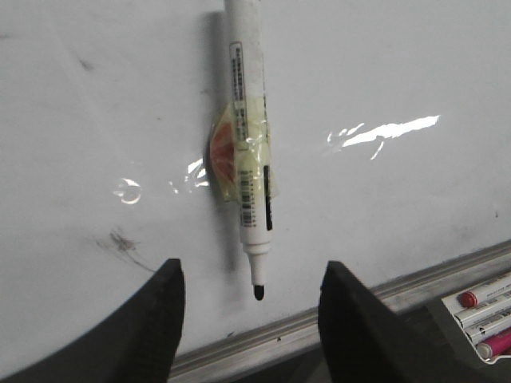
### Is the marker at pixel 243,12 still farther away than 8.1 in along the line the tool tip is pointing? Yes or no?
no

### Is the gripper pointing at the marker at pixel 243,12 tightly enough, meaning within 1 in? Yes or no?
no

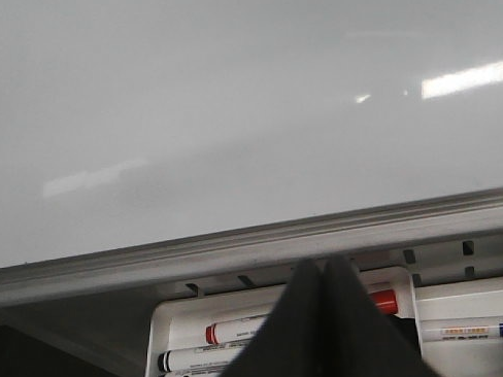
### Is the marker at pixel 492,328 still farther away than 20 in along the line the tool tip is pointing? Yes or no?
no

